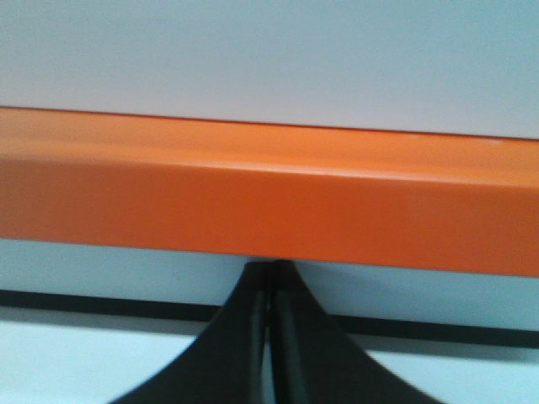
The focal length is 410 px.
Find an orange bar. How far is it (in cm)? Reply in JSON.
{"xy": [431, 201], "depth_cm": 8.2}
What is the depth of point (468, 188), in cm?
7.9
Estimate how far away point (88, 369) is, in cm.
12.6
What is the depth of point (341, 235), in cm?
8.6
